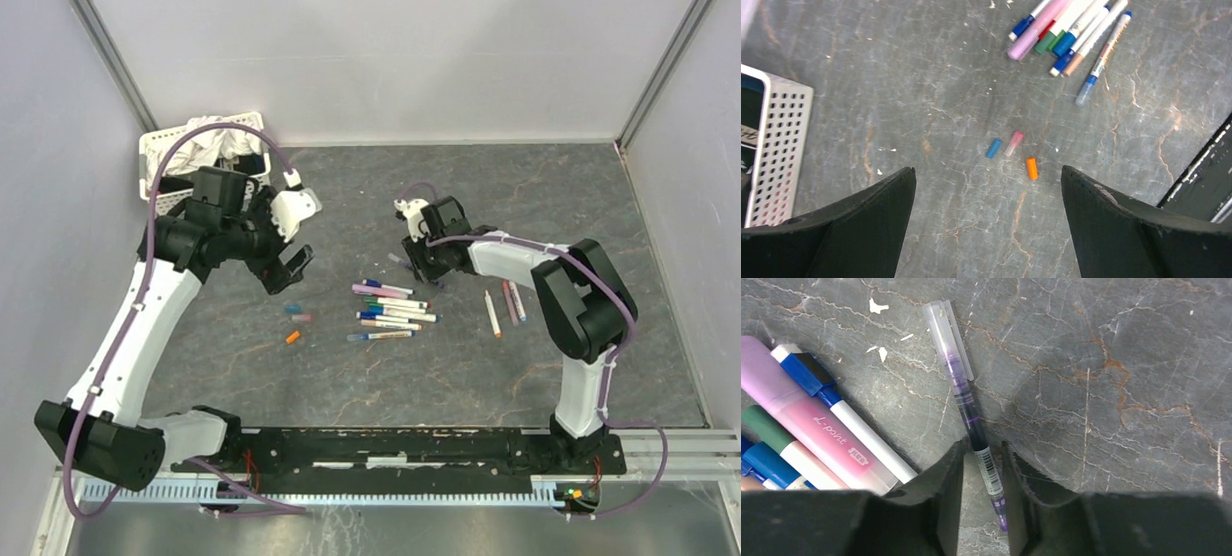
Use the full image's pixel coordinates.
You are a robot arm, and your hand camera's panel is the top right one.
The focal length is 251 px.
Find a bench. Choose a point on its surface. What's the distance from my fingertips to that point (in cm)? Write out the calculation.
Where the fingertips would meet: at (987, 171), depth ≈ 14.9 cm
Bench: at (885, 87), depth ≈ 39.5 cm
Forward = object depth - fingertip depth = 39.5 - 14.9 = 24.6 cm
Right of the fingertips ≈ -16.3 cm
Down from the fingertips ≈ -10.2 cm
Total distance = √(forward² + right² + down²) = √(24.6² + (-16.3)² + (-10.2)²) = 31.2 cm
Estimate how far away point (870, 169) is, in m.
0.417
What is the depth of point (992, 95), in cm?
37.0
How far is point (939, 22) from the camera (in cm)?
37.0
